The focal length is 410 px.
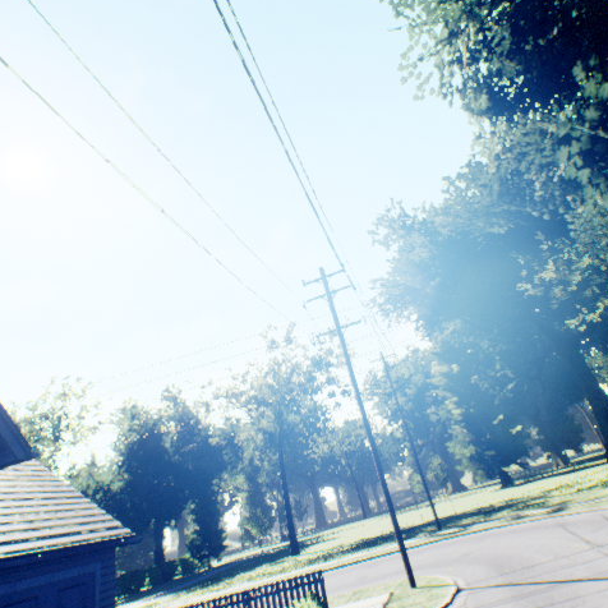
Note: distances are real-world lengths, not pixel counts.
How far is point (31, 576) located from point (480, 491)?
2498 inches

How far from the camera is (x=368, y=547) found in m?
29.2

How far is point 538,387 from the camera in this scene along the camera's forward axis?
222 ft

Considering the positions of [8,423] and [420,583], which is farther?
[420,583]

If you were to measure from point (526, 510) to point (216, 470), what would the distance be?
56180 mm

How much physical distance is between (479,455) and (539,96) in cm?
4780

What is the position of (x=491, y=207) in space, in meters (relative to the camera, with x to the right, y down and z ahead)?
(11.60, -6.05, 24.36)

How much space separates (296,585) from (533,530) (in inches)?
423

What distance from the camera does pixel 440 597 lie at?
11.4 m

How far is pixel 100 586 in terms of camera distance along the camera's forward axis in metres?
11.3

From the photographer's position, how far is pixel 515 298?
4509cm

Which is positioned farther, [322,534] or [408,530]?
[322,534]

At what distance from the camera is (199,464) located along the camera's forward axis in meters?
69.6

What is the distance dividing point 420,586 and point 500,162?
841 inches

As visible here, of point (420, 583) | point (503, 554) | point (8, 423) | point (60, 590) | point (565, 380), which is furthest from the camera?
point (565, 380)

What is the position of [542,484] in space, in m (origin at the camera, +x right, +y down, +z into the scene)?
(23.07, 17.13, 40.28)

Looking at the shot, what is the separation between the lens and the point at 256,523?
74994 millimetres

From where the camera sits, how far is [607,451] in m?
44.2

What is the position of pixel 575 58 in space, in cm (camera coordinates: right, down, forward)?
(1300, -1179, 1809)

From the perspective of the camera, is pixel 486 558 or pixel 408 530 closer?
pixel 486 558

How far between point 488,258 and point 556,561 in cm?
3708

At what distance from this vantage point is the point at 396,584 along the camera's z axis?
14555 millimetres

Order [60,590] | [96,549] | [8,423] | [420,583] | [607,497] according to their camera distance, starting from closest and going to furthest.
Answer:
1. [8,423]
2. [60,590]
3. [96,549]
4. [420,583]
5. [607,497]
